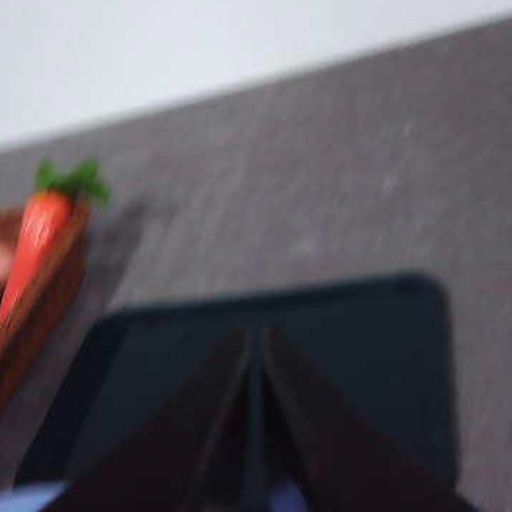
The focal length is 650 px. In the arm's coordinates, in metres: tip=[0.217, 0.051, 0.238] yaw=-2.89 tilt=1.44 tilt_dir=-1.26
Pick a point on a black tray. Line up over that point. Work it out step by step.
Black tray: at (357, 348)
Going straight down, the gripper lands: below the picture
Error right in the picture ≈ -0.016 m
Error up in the picture ≈ 0.206 m
Picture right, in the arm's axes = (cos(yaw), sin(yaw)) = (cos(-2.89), sin(-2.89)) = (-0.969, -0.249)
Picture up, in the arm's axes = (-sin(yaw), cos(yaw)) = (0.249, -0.969)
Move = error right × picture right + error up × picture up = -0.016 × (-0.969, -0.249) + 0.206 × (0.249, -0.969) = (0.067, -0.196) m
Goal = tip + move = (0.217, 0.051) + (0.067, -0.196) = (0.284, -0.145) m
Length of the move = √(0.067² + (-0.196)²) = 0.207 m
Lined up before moving (within 0.02 m)? 0.207 ≥ 0.02, so no
